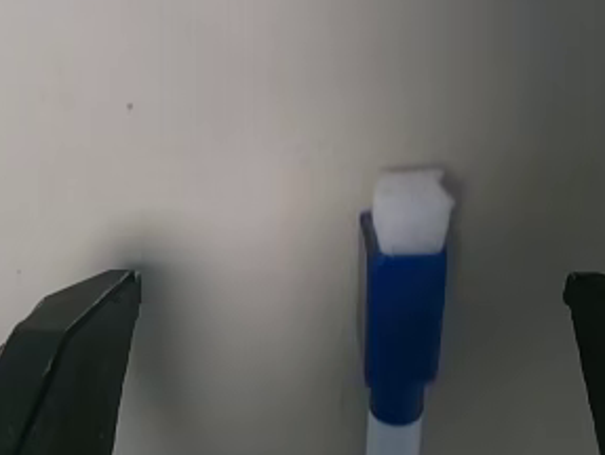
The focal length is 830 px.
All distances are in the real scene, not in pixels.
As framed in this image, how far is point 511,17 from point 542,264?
0.039 meters

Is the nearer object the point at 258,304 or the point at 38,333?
the point at 38,333

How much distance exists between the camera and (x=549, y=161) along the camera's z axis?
0.390ft

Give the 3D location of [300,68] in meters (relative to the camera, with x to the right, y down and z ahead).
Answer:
(0.000, -0.021, 0.109)

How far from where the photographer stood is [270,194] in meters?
0.119

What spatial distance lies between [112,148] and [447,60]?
4.6cm

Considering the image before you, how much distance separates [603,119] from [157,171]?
2.43 inches

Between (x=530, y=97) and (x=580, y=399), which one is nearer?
(x=530, y=97)

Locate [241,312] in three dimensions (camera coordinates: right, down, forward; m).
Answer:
(-0.009, 0.013, 0.129)

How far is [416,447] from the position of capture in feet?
0.467

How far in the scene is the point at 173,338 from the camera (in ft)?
0.429

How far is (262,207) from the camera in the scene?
0.120 meters

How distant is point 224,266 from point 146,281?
0.012 metres

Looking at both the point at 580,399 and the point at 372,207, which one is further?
the point at 580,399

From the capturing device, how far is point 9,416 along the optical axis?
0.085m

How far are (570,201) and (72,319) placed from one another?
72 mm

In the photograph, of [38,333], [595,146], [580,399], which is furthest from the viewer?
[580,399]

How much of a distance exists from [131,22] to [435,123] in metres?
0.042

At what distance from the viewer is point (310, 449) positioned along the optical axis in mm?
145

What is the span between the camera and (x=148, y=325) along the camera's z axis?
0.129 metres

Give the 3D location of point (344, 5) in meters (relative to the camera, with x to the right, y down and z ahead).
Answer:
(0.005, -0.028, 0.106)

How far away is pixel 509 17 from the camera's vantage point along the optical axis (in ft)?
0.354

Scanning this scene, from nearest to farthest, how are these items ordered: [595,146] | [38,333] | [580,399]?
[38,333] → [595,146] → [580,399]
